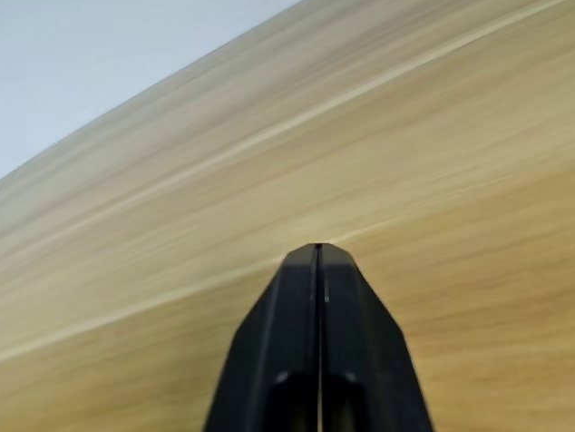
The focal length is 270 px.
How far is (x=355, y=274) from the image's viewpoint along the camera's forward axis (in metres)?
0.072

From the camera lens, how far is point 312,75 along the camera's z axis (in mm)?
257

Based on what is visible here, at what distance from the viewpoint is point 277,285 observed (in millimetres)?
68

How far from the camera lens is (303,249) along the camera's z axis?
0.277 ft
